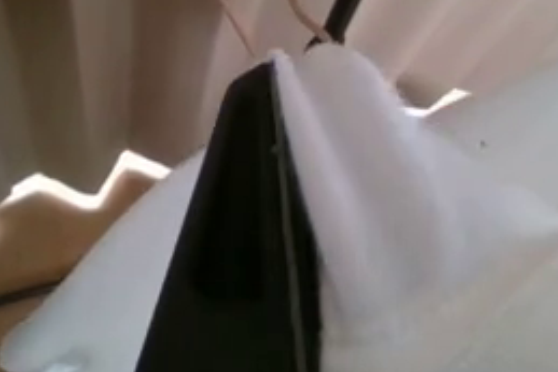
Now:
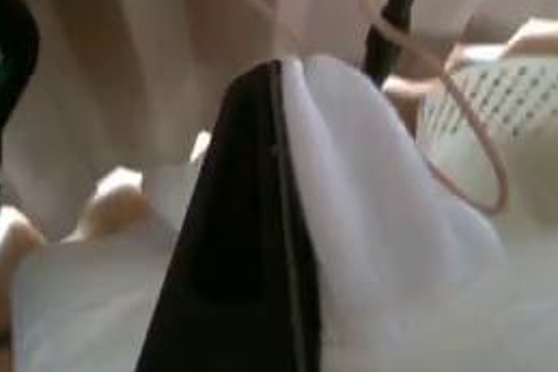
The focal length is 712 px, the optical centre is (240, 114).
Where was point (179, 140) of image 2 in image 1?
[104, 154]
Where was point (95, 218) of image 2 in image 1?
[4, 221]
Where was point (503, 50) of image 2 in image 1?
[426, 113]
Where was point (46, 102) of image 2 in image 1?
out of view
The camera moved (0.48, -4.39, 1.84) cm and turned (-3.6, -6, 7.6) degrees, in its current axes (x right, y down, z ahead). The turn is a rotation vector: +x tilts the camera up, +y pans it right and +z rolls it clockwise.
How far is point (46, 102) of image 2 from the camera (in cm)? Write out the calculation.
Same point in image 1: out of view, so can't triangulate
Depth ≈ 97.6 cm
